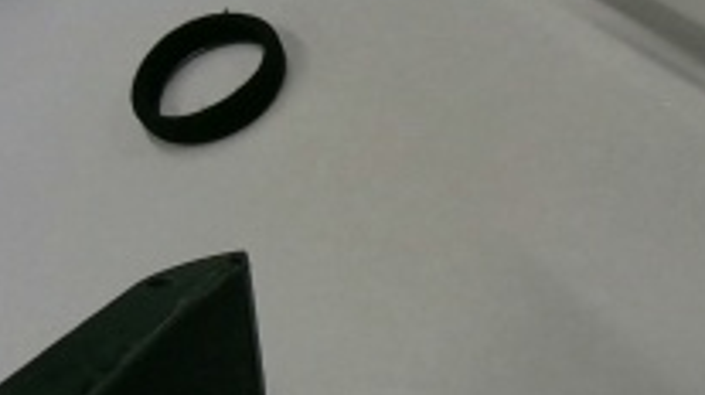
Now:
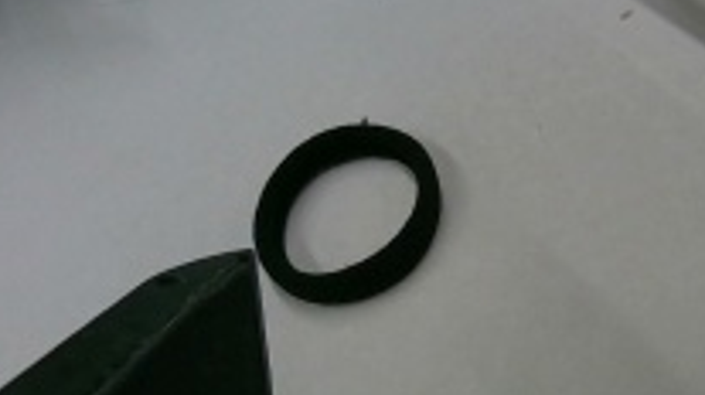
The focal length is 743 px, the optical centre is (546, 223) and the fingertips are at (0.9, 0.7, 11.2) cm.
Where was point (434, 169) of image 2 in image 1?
[280, 42]
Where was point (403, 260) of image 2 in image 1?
[251, 106]
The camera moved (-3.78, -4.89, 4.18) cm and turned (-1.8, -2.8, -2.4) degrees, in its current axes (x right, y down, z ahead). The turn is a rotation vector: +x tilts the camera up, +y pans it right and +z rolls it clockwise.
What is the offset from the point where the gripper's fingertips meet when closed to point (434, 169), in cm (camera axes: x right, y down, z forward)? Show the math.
In image 1: (280, 42)
Lens distortion: small
With the camera's turn undone = (280, 42) rotated by (1.8, 2.8, 2.4) degrees = (326, 10)
Shift in y = 10 - 169 = -159 px
Pixels from centre = 10 - 223 = -213 px
Depth = (focal length × move down - pixels from centre × move ahead) / shift = (743 × (-4.89) - (-213) × 4.18) / (-159) = (-3633.27 - (-890.34)) / (-159) = -2742.93 / (-159) = 17.3 cm
Right of the camera = (x - centre x) × depth / focal length = (434 - 546) × 17.3 / 743 = -2.6 cm
Down from the camera = (y - centre y) × depth / focal length = (169 - 223) × 17.3 / 743 = -1.3 cm
From the fingertips = (right, down, depth) - fingertips = (-2.6, -1.3, 17.3) - (0.9, 0.7, 11.2) = (-3.5, -2.0, 6.1) cm
Between the fingers? no
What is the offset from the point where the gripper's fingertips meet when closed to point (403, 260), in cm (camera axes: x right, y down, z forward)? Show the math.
In image 1: (251, 106)
Lens distortion: small
With the camera's turn undone = (251, 106) rotated by (1.8, 2.8, 2.4) degrees = (296, 73)
Shift in y = 73 - 260 = -187 px
Pixels from centre = 73 - 223 = -150 px
Depth = (focal length × move down - pixels from centre × move ahead) / shift = (743 × (-4.89) - (-150) × 4.18) / (-187) = (-3633.27 - (-627)) / (-187) = -3006.27 / (-187) = 16.1 cm
Right of the camera = (x - centre x) × depth / focal length = (403 - 546) × 16.1 / 743 = -3.1 cm
Down from the camera = (y - centre y) × depth / focal length = (260 - 223) × 16.1 / 743 = 0.8 cm
From the fingertips = (right, down, depth) - fingertips = (-3.1, 0.8, 16.1) - (0.9, 0.7, 11.2) = (-4.0, 0.1, 4.9) cm
Between the fingers? no
